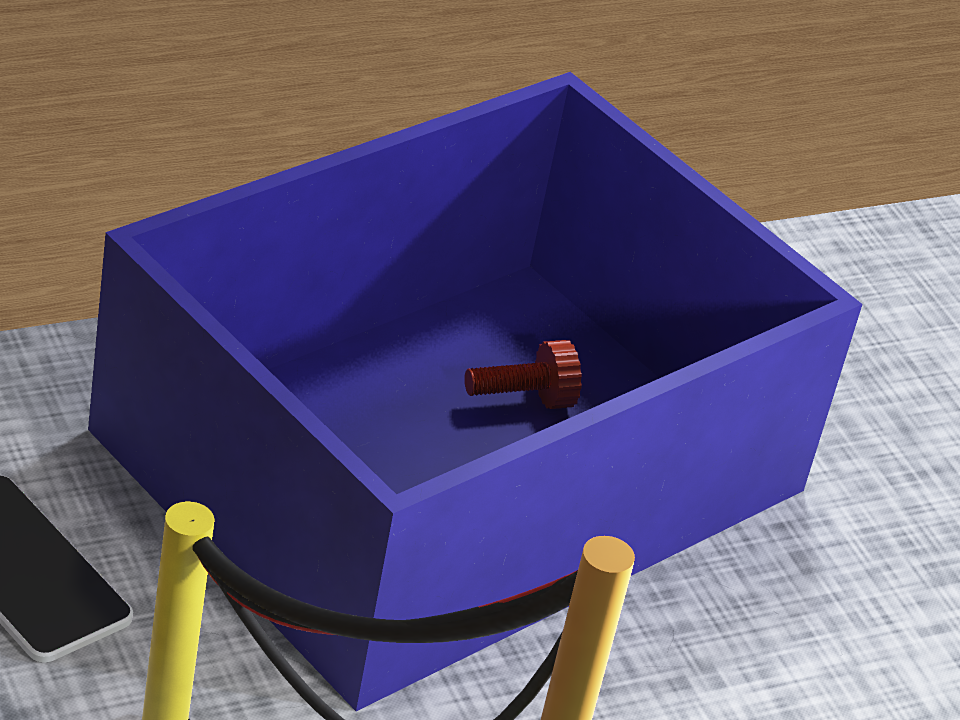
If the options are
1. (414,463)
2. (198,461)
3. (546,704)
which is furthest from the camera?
(414,463)

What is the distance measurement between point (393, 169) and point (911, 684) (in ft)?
1.621

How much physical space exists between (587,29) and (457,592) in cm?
200.7

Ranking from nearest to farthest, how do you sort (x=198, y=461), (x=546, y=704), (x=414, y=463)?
1. (x=546, y=704)
2. (x=198, y=461)
3. (x=414, y=463)

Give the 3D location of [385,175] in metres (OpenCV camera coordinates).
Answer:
(-0.065, -0.127, 1.901)

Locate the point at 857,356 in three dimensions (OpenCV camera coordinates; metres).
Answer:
(0.283, -0.003, 2.068)

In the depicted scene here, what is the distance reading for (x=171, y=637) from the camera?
1537mm

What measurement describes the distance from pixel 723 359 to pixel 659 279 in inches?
8.46

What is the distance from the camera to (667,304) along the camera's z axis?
6.471ft

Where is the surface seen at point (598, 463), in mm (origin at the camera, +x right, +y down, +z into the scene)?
(74, 65, 1729)

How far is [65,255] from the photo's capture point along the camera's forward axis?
309.5 cm

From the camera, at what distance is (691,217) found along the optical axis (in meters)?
1.921

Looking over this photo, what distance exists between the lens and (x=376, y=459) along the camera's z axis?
1.891 metres

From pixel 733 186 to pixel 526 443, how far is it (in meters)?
1.773

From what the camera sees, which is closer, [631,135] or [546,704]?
[546,704]

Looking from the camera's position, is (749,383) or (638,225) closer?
(749,383)

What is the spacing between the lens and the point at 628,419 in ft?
5.645

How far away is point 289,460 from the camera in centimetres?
167.9

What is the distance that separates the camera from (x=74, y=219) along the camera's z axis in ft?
10.327

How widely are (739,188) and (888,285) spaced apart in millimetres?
1269

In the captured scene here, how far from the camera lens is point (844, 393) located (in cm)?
203.1

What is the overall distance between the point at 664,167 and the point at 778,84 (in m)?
1.704

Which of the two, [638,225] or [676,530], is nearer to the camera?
[676,530]
